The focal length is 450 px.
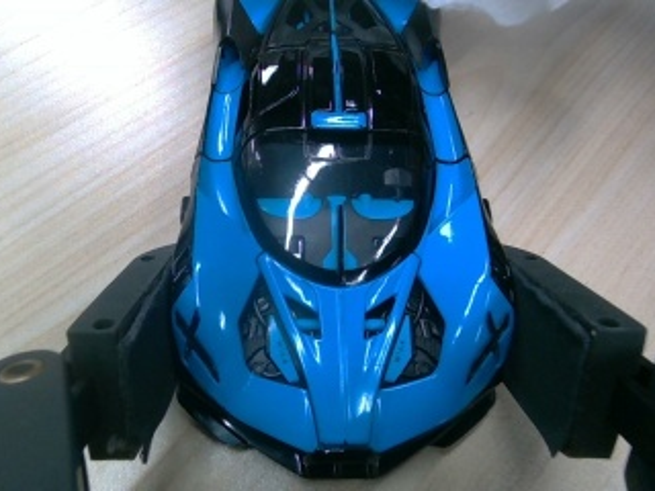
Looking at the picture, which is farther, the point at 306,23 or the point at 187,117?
the point at 187,117

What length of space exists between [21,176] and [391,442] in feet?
0.401

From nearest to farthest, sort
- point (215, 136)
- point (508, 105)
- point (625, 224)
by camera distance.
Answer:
1. point (215, 136)
2. point (625, 224)
3. point (508, 105)

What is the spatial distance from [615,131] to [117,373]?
15.8 cm

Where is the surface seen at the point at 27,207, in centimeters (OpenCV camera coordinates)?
(-8.3, -1.1, 11.6)

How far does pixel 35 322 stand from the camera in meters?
0.101

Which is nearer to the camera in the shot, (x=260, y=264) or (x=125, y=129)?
(x=260, y=264)

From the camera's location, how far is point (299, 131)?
0.086 m

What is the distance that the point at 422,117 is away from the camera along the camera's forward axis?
9.5 cm

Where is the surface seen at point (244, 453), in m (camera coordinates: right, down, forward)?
(-0.017, 0.043, 0.091)

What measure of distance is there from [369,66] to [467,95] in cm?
7.2

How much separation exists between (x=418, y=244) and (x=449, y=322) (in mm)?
15

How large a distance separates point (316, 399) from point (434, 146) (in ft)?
0.189

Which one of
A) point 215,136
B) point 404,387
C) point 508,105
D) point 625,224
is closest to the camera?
point 404,387

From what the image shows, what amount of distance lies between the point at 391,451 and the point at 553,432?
0.025 metres

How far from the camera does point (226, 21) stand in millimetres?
106

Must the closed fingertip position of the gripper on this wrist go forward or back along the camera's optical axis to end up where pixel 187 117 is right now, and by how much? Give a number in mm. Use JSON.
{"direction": "forward", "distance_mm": 24}

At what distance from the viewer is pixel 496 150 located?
140mm

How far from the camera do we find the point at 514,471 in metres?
0.094

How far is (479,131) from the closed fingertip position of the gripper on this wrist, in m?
0.070

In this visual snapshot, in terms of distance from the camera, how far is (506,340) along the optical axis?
80mm

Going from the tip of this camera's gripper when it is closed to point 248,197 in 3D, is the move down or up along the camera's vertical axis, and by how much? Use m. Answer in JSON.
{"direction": "up", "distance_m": 0.017}

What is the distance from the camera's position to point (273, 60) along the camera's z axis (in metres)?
0.095

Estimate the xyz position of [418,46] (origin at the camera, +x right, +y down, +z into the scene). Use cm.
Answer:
(2.2, -4.8, 10.8)

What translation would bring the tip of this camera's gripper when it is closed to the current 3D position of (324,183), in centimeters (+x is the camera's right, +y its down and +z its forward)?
(-0.1, -1.9, -3.0)

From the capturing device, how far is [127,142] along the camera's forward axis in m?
0.131

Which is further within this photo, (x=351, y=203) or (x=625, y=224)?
(x=625, y=224)
